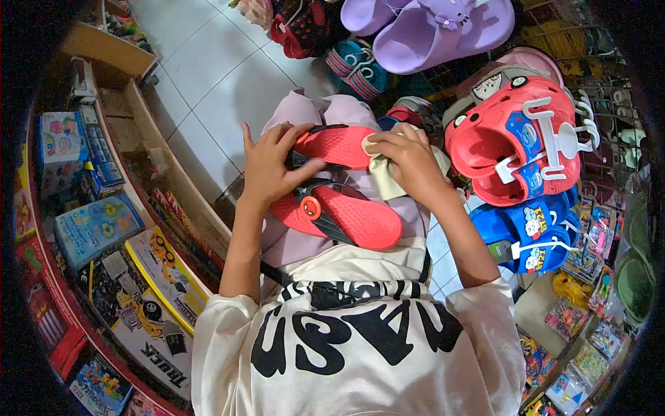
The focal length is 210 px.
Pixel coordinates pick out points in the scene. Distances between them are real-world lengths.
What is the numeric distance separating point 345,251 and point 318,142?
0.616ft

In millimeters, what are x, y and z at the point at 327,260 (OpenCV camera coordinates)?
(-18, 76, 352)

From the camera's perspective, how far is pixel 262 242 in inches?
14.31

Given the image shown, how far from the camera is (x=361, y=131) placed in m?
0.332

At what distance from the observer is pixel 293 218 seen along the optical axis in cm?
33.4

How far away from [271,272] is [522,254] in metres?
0.460

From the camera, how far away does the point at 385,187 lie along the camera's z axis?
31.4 centimetres

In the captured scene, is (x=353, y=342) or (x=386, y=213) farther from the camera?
(x=386, y=213)

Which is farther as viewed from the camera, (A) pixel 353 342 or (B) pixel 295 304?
(B) pixel 295 304

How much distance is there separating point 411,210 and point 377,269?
0.126 meters

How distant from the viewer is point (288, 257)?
1.148ft

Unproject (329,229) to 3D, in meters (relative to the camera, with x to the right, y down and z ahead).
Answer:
(-0.012, 0.022, 0.309)

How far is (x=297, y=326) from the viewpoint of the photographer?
0.208 m

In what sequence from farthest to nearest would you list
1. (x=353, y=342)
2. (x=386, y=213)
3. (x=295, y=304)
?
(x=386, y=213) > (x=295, y=304) > (x=353, y=342)

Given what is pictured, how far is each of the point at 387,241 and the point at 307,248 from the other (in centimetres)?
13.1

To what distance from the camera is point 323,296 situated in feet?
0.889

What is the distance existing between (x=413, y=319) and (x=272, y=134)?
0.302 m

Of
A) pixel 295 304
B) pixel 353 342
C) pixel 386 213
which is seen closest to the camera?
pixel 353 342

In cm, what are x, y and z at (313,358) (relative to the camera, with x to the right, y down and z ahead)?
(-2.4, 13.7, 16.9)

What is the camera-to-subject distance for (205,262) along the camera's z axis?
0.536 meters

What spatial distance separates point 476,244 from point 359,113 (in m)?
0.296

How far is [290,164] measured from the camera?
0.289 meters
